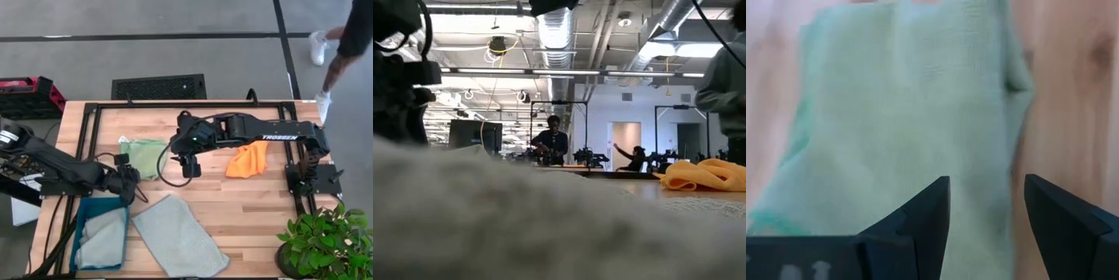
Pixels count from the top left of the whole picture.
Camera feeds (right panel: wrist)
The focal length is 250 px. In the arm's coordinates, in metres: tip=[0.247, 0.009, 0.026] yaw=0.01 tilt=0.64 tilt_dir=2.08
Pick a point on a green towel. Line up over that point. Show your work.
Green towel: pixel (906, 117)
Spot straight below the gripper: (1000, 187)
Gap right in the picture ~ -0.059 m
Gap up in the picture ~ 0.046 m
Picture right, in the arm's axes = (cos(yaw), sin(yaw)) = (cos(0.01), sin(0.01)) = (1.000, 0.010)
Picture up, in the arm's axes = (-sin(yaw), cos(yaw)) = (-0.010, 1.000)
Move = gap right * picture right + gap up * picture up = -0.059 * (1.000, 0.010) + 0.046 * (-0.010, 1.000) = (-0.059, 0.045) m
Goal = tip + move = (0.247, 0.009) + (-0.059, 0.045) = (0.188, 0.054) m
Length of the move = sqrt((-0.059)**2 + 0.045**2) = 0.074 m
Lined up to begin with (within 0.02 m)? 0.074 >= 0.02, so no
